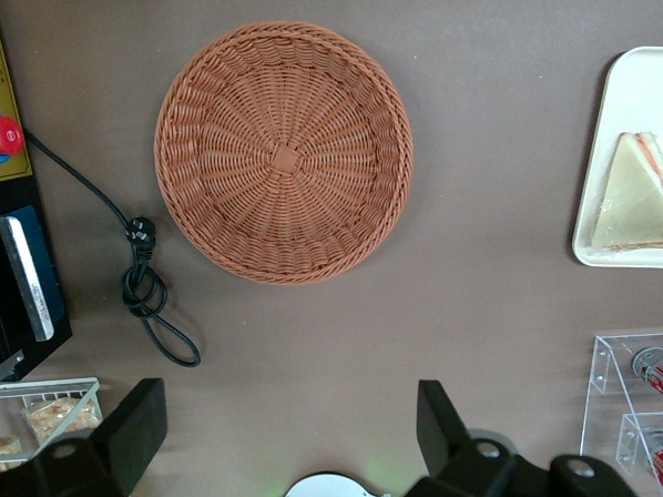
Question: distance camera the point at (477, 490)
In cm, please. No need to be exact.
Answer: 9 cm.

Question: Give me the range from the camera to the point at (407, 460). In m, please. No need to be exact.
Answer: 0.68 m.

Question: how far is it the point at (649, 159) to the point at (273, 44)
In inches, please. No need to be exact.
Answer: 18 in.

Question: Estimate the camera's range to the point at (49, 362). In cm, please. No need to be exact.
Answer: 63 cm.

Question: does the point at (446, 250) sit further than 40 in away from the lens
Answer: No.

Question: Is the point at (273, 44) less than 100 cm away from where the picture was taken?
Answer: Yes.

